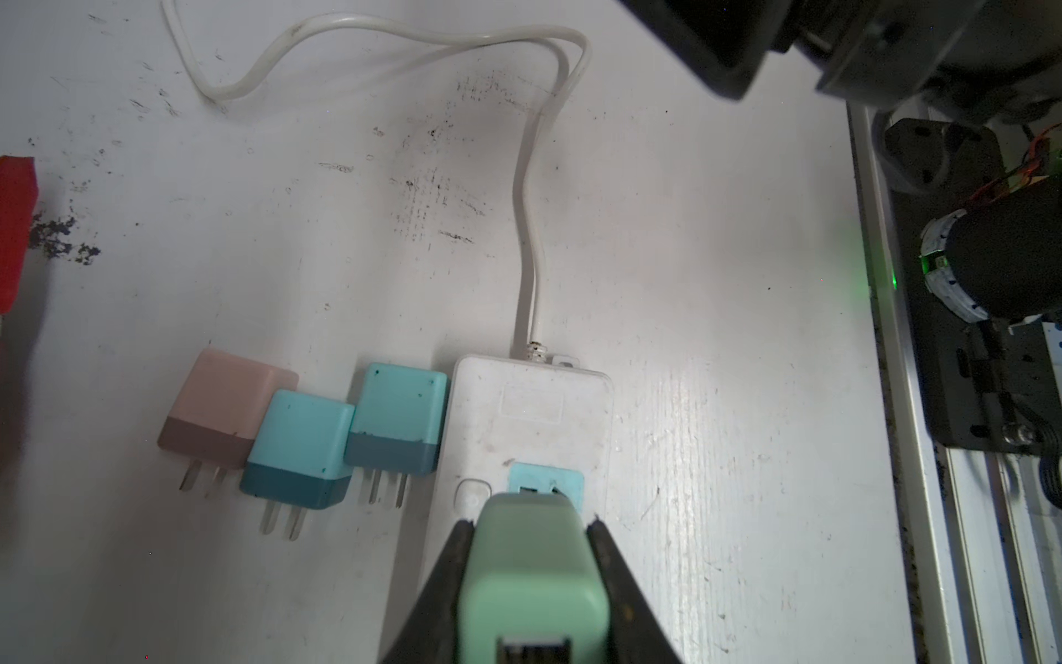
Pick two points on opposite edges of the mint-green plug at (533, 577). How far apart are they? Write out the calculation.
True size ≈ 2.5 cm
Edges: (462, 577), (600, 577)
Size in the image = 600 − 462 = 138 px
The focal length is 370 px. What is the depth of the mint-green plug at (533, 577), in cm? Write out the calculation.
Depth = focal length × true size / size in the image = 370 × 2.5 / 138 = 6.7 cm
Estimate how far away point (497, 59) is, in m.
0.26
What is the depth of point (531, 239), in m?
0.23
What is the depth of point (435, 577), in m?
0.07
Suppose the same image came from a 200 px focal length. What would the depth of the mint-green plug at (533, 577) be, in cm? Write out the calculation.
Depth = focal length × true size / size in the image = 200 × 2.5 / 138 = 3.6 cm
